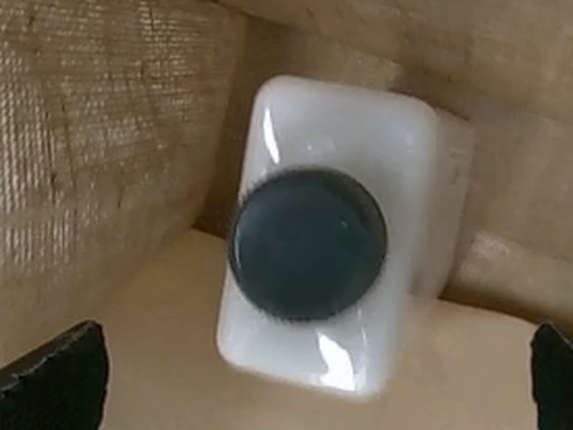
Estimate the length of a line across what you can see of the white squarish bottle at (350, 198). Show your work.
Physical size ≈ 7.3 cm
Edge pixels: (314, 384), (371, 93)
Size in the image = √((371 - 314)² + (384 - 93)²) = 297 px
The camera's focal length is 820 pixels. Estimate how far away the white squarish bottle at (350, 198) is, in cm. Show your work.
Distance = focal length · physical size / size in the image = 820 · 7.3 / 297 = 20.2 cm
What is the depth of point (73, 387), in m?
0.128
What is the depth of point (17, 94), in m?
0.198
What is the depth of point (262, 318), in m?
0.200
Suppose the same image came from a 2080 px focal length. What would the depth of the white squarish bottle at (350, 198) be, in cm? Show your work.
Distance = focal length · physical size / size in the image = 2080 · 7.3 / 297 = 51.1 cm
